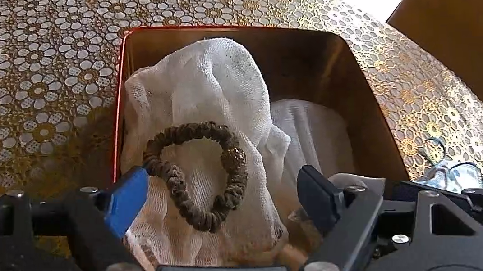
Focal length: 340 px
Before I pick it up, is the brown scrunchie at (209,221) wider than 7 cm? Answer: No.
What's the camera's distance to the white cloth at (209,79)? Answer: 20.8 cm.
